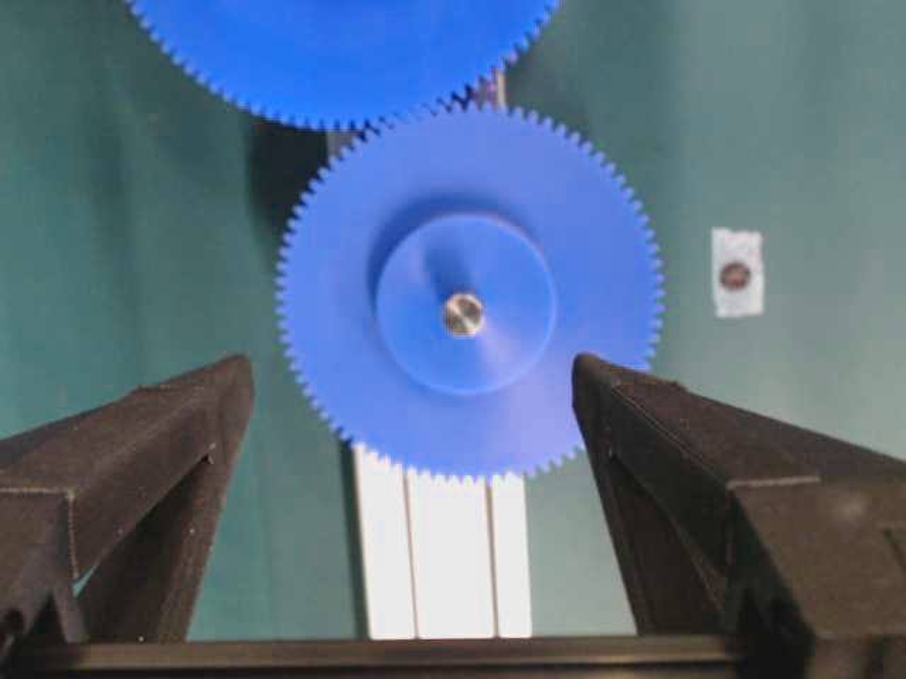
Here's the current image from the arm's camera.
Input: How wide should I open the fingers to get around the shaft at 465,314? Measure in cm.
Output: Approximately 1.2 centimetres
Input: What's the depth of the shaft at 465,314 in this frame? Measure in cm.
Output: Approximately 25.6 centimetres
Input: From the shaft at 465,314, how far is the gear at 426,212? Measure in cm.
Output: Approximately 4.0 centimetres
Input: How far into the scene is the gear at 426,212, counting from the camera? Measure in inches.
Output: Approximately 10.9 inches
